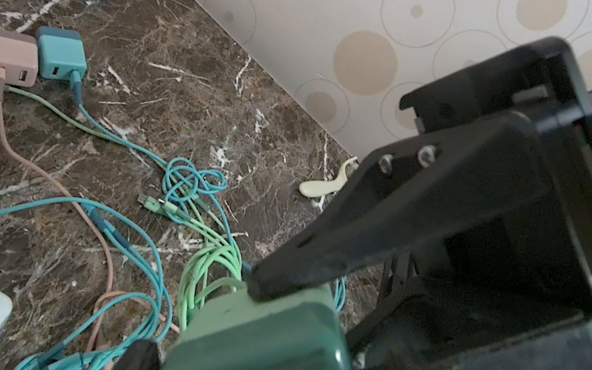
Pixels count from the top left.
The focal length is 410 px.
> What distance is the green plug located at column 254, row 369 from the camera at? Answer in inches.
3.3 in
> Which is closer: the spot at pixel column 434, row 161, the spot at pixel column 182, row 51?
The spot at pixel column 434, row 161
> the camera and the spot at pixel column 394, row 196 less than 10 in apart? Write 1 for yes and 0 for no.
1
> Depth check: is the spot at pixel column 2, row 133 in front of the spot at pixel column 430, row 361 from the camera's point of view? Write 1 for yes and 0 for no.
0
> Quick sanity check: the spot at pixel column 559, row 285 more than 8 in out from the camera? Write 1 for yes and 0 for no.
0
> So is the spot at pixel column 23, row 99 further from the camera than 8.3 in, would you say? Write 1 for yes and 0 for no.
1
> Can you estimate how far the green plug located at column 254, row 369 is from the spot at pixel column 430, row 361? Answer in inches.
2.0 in
